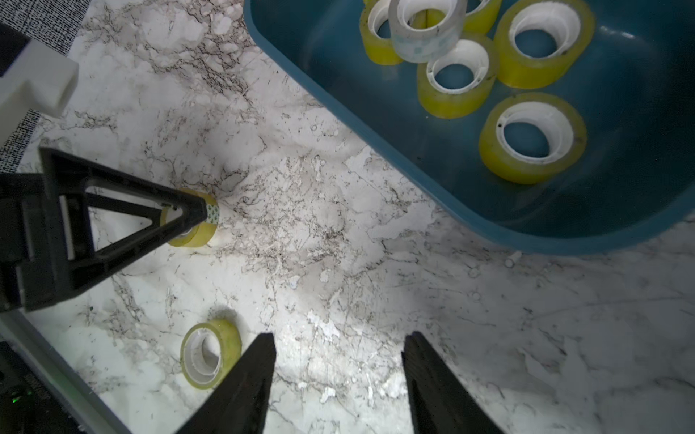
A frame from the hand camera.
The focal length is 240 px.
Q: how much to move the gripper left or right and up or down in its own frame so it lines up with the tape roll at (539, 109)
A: Right 11.5 centimetres, up 7.5 centimetres.
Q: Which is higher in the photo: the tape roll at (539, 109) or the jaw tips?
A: The tape roll at (539, 109).
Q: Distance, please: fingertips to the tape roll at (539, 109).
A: 16.3 centimetres.
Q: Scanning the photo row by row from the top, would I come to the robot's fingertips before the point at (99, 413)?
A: Yes.
